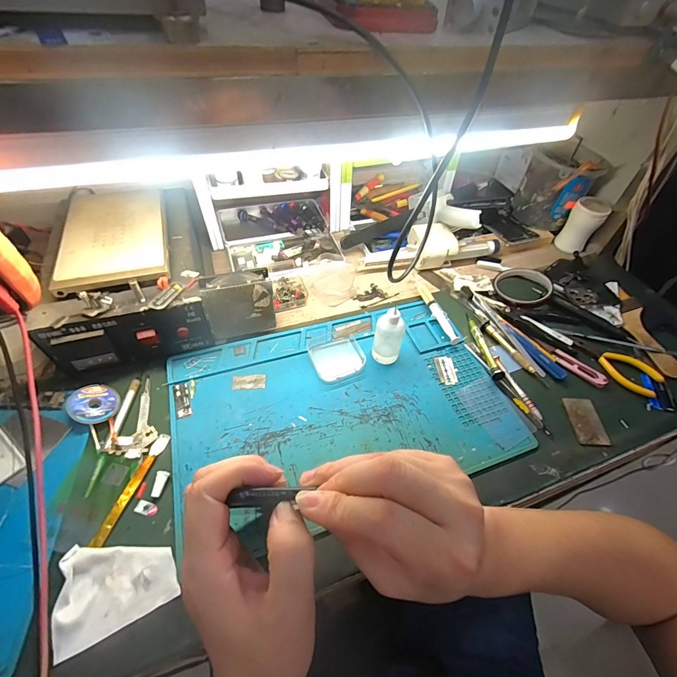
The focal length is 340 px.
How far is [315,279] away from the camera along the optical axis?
532 mm

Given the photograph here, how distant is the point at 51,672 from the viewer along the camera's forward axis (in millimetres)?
249

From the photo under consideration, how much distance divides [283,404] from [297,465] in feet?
0.240

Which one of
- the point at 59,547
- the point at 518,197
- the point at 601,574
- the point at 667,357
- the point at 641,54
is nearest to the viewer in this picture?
the point at 601,574

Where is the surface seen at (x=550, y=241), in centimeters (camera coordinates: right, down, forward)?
(39.4, -17.9, 62.7)

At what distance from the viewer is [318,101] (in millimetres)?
285

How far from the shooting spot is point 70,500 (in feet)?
1.062

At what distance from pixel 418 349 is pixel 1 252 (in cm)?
41.2

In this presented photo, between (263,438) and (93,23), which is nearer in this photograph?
(93,23)

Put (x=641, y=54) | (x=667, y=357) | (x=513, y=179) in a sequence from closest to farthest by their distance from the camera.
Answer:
(x=641, y=54), (x=667, y=357), (x=513, y=179)

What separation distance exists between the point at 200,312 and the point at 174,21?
246 millimetres

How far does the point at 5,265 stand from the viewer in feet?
0.888

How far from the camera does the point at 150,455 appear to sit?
1.170 ft

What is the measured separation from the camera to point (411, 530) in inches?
6.19

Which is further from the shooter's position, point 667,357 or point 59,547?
point 667,357

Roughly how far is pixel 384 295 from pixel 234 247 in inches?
10.42

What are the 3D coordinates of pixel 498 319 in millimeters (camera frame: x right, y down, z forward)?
(229, -26, 478)

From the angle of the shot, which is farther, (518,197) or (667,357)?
(518,197)

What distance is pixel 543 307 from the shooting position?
19.81 inches

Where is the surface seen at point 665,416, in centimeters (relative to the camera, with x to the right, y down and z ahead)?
(39.9, 9.6, 39.8)

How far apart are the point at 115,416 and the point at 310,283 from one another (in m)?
0.298

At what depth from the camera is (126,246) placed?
41.5cm

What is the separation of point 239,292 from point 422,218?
1.148 ft
